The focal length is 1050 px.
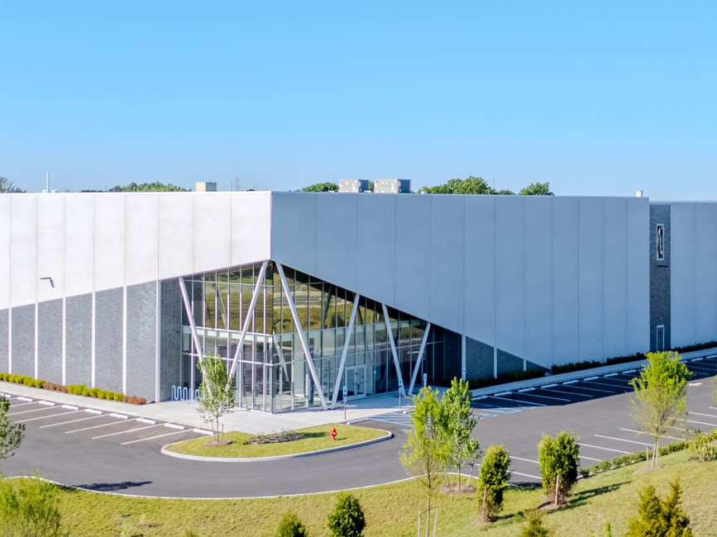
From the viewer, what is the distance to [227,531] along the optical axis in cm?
2502

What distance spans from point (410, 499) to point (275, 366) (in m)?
14.7

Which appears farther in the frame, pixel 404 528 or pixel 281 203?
pixel 281 203

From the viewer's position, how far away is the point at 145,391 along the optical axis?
43.6 m

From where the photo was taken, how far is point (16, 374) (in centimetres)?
4946

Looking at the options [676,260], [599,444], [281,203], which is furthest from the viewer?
[676,260]

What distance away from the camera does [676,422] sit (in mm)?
30222

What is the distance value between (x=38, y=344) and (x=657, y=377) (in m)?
30.4

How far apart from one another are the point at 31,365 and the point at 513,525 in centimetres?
3161

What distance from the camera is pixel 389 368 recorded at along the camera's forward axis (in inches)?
1728

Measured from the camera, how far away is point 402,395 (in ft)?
141

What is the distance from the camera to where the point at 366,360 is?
4303 cm

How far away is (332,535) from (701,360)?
35252 millimetres

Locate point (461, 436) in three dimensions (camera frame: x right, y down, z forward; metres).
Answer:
(2.54, 4.15, 25.77)

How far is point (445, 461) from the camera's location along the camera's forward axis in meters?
24.9

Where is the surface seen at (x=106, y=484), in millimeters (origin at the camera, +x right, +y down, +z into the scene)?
(-6987, 6014, 29655)

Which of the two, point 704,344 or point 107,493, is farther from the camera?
point 704,344

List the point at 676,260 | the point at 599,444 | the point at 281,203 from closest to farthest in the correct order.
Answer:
the point at 599,444 → the point at 281,203 → the point at 676,260

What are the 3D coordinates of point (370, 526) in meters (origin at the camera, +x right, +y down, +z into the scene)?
(0.28, 6.09, 24.75)

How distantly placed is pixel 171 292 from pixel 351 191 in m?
11.2

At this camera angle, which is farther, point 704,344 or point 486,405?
point 704,344

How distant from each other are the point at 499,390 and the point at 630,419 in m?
8.02

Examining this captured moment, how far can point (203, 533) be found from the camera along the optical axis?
25.0m
